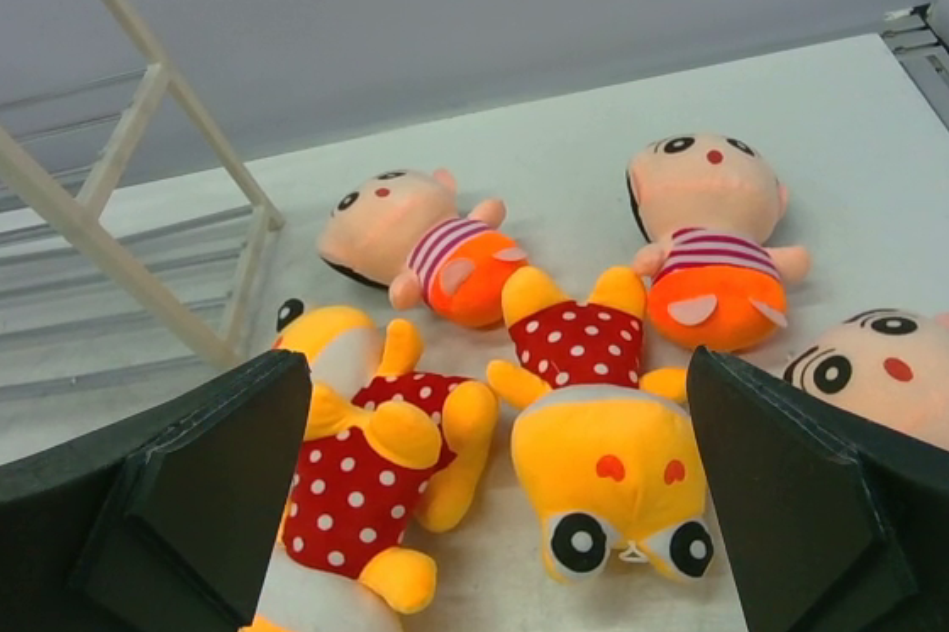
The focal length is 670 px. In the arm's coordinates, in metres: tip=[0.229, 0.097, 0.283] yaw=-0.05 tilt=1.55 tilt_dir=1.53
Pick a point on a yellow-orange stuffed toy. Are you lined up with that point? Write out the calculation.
Yellow-orange stuffed toy: at (605, 444)
Going straight down, the gripper lands at: (625, 624)
Gap right in the image ≈ 0.007 m, ignoring height (the point only appears left of the landing spot because of the viewpoint)
Gap up in the image ≈ 0.068 m
Image right, in the arm's axes = (cos(yaw), sin(yaw)) = (cos(-0.05), sin(-0.05)) = (0.999, -0.050)
Image up, in the arm's axes = (-sin(yaw), cos(yaw)) = (0.050, 0.999)
Move = gap right × image right + gap up × image up = 0.007 × (0.999, -0.050) + 0.068 × (0.050, 0.999) = (0.010, 0.068) m
New position = tip + move = (0.229, 0.097) + (0.010, 0.068) = (0.239, 0.165) m
Distance to move = √(0.010² + 0.068²) = 0.069 m
Lined up (within 0.02 m)? 0.069 ≥ 0.02, so no
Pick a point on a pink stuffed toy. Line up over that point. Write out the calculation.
Pink stuffed toy: at (905, 371)
Going straight down, the gripper lands at: (625, 624)
Gap right in the image ≈ 0.158 m
Gap up in the image ≈ 0.087 m
Image right, in the arm's axes = (cos(yaw), sin(yaw)) = (cos(-0.05), sin(-0.05)) = (0.999, -0.050)
Image up, in the arm's axes = (-sin(yaw), cos(yaw)) = (0.050, 0.999)
Move = gap right × image right + gap up × image up = 0.158 × (0.999, -0.050) + 0.087 × (0.050, 0.999) = (0.162, 0.079) m
New position = tip + move = (0.229, 0.097) + (0.162, 0.079) = (0.391, 0.176) m
Distance to move = √(0.162² + 0.079²) = 0.180 m
Lined up to begin with (within 0.02 m)? 0.180 ≥ 0.02, so no
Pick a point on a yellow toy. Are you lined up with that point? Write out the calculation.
Yellow toy: at (397, 434)
Going straight down, the gripper lands at: (625, 624)
Gap right in the image ≈ -0.103 m
Gap up in the image ≈ 0.078 m
Image right, in the arm's axes = (cos(yaw), sin(yaw)) = (cos(-0.05), sin(-0.05)) = (0.999, -0.050)
Image up, in the arm's axes = (-sin(yaw), cos(yaw)) = (0.050, 0.999)
Move = gap right × image right + gap up × image up = -0.103 × (0.999, -0.050) + 0.078 × (0.050, 0.999) = (-0.099, 0.083) m
New position = tip + move = (0.229, 0.097) + (-0.099, 0.083) = (0.130, 0.180) m
Distance to move = √((-0.099)² + 0.083²) = 0.129 m
Lined up (within 0.02 m)? 0.129 ≥ 0.02, so no
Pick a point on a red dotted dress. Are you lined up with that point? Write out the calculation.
Red dotted dress: at (353, 498)
Going straight down, the gripper lands at: (625, 624)
Gap right in the image ≈ -0.130 m
Gap up in the image ≈ 0.050 m
Image right, in the arm's axes = (cos(yaw), sin(yaw)) = (cos(-0.05), sin(-0.05)) = (0.999, -0.050)
Image up, in the arm's axes = (-sin(yaw), cos(yaw)) = (0.050, 0.999)
Move = gap right × image right + gap up × image up = -0.130 × (0.999, -0.050) + 0.050 × (0.050, 0.999) = (-0.127, 0.056) m
New position = tip + move = (0.229, 0.097) + (-0.127, 0.056) = (0.102, 0.153) m
Distance to move = √((-0.127)² + 0.056²) = 0.139 m
Lined up (within 0.02 m)? 0.139 ≥ 0.02, so no
